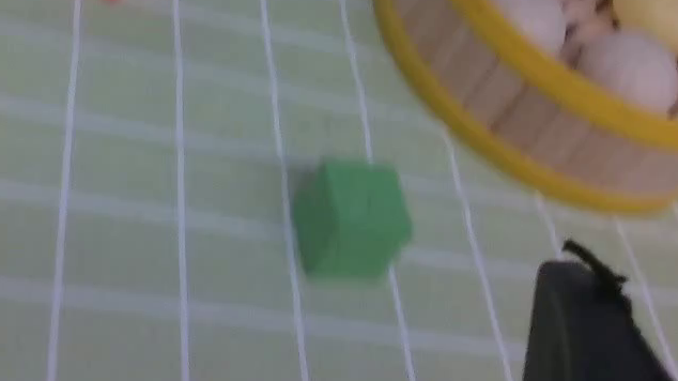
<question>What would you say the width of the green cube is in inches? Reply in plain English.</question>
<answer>The true width of the green cube is 2.0 inches.</answer>
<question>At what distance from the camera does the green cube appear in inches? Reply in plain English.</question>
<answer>The range from the camera to the green cube is 15.6 inches.</answer>
